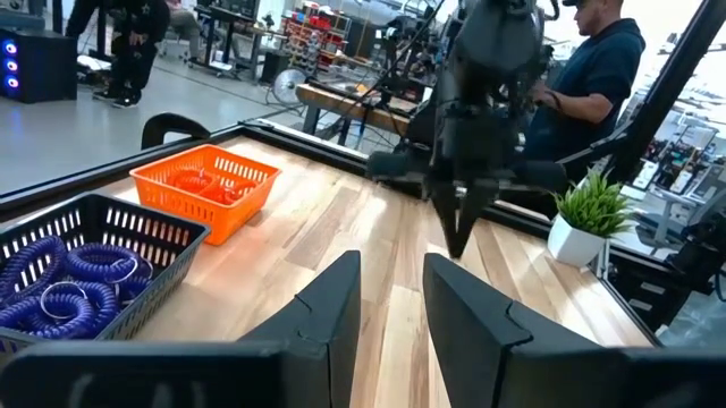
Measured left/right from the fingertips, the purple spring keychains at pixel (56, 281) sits 24.0 cm to the left.
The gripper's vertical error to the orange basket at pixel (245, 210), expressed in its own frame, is 9.3 cm down.
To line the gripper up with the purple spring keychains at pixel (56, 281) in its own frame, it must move 8.8 cm down.
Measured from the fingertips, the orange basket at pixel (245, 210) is 35.1 cm away.
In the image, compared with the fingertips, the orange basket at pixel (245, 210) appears higher.
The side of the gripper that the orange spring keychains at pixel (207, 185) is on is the left.
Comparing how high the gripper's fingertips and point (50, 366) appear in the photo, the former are higher.
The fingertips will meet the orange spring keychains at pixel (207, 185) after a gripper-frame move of 21.6 cm to the left, 7.8 cm down and 35.5 cm forward.
